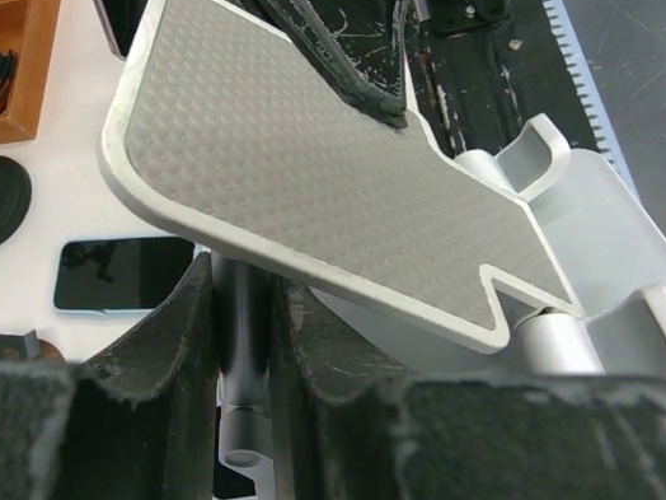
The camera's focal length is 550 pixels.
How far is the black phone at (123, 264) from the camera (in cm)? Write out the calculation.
Actual size ≈ 6.7 cm
Opposite edges: (122, 239), (125, 308)
Apparent size = √((125 - 122)² + (308 - 239)²) = 69 px
Distance = focal length × actual size / apparent size = 550 × 6.7 / 69 = 53.4 cm
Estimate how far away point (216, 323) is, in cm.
11.4
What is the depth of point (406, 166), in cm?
10.7
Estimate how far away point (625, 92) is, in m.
0.46
